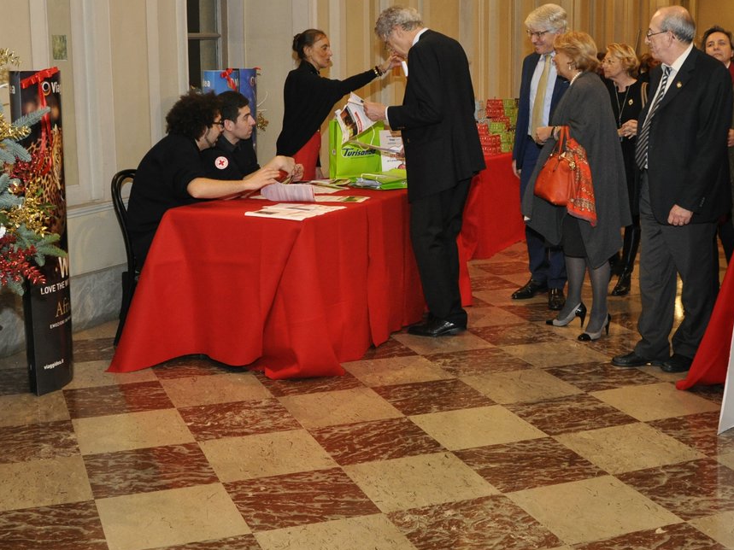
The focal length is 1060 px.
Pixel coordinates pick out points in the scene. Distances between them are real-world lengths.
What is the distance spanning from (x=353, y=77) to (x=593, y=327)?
265 centimetres

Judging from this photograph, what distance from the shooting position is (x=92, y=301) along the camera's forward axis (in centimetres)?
588

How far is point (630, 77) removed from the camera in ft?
21.2

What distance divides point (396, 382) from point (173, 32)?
9.03ft

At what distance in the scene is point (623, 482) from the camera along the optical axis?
3.64m

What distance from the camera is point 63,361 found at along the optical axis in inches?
189

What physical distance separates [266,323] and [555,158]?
5.65ft

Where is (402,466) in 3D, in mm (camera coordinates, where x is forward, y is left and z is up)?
(3811, -130, -689)

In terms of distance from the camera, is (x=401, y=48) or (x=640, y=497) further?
(x=401, y=48)

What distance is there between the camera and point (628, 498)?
3.50 metres

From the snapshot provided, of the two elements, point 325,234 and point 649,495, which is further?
point 325,234

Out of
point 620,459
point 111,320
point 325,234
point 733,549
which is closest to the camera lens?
point 733,549

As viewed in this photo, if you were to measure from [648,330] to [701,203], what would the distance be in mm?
714

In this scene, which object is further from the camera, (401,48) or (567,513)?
(401,48)

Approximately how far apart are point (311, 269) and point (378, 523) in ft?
5.48

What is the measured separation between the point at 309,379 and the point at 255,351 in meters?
0.28

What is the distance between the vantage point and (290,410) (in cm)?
447

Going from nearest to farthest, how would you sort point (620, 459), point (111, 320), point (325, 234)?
point (620, 459) → point (325, 234) → point (111, 320)

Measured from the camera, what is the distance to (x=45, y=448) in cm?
404

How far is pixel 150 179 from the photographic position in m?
5.17

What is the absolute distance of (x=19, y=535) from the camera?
10.8 ft

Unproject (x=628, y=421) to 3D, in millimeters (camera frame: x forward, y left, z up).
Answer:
(4296, -1071, -600)

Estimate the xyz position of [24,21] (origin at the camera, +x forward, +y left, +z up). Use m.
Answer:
(5.25, 1.66, 1.23)
